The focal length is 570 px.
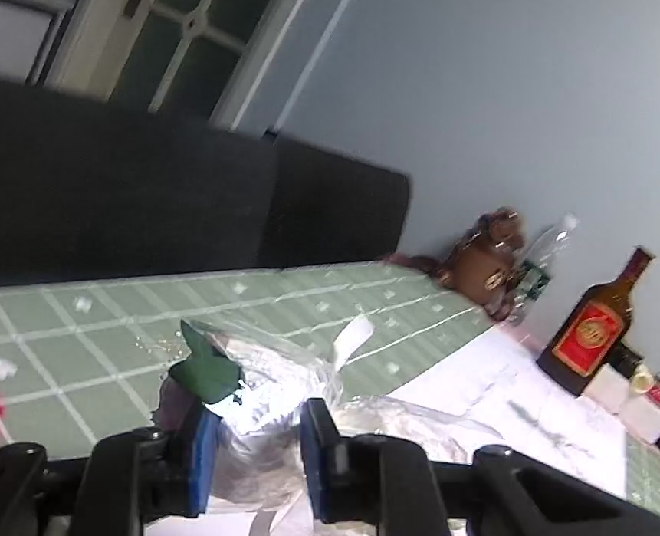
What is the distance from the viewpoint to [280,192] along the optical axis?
642 mm

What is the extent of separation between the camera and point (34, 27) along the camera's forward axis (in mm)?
1524

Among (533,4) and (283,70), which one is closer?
(533,4)

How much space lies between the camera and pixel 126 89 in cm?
164.9

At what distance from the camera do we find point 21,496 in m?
0.068

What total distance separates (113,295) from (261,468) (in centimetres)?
32.5

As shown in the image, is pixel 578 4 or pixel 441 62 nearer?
pixel 578 4

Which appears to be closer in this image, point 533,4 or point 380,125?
point 533,4

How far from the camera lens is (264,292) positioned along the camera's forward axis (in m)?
0.567

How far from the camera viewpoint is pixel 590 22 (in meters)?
0.938

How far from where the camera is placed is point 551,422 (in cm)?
68.4

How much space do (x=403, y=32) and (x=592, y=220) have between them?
0.531 m

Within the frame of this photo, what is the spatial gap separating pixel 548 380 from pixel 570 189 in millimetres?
364

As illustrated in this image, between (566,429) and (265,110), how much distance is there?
0.938 metres

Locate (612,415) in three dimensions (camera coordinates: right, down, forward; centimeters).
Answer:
(47.4, 24.0, 85.3)

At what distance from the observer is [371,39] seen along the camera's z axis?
114.9 centimetres

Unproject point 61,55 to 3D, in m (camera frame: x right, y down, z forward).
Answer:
(-0.844, -0.690, 1.611)

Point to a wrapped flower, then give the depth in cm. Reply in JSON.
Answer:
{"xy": [263, 417], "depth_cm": 12.8}
